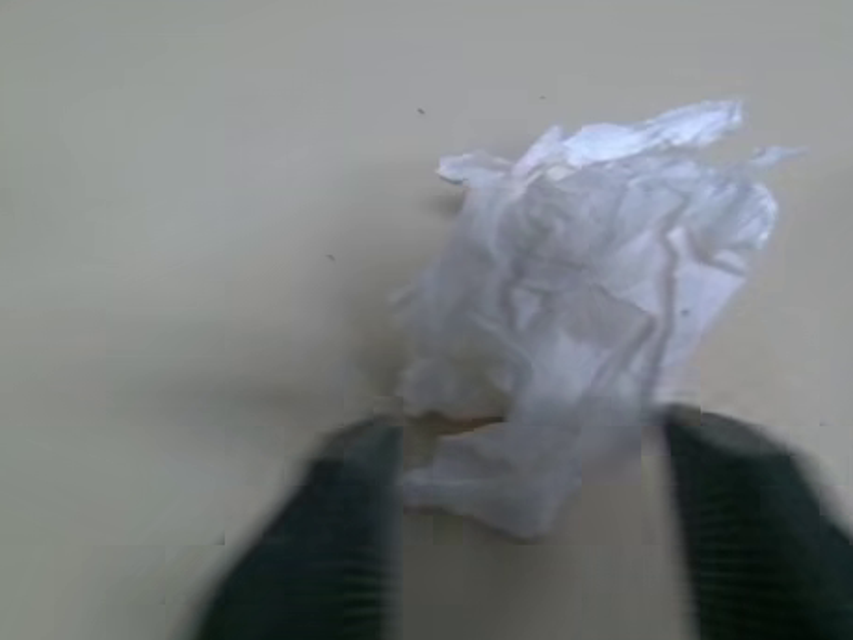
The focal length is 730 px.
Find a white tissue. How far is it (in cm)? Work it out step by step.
Position in the image: (597, 252)
Opposite edges: (439, 259), (696, 343)
Apparent size = √((696 − 439)² + (343 − 259)²) = 270 px
Physical size ≈ 4.2 cm
Depth = focal length × physical size ÷ apparent size = 730 × 4.2 ÷ 270 = 11.4 cm
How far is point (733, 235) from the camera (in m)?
0.113
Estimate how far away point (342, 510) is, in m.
0.074
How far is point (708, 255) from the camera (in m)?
0.111
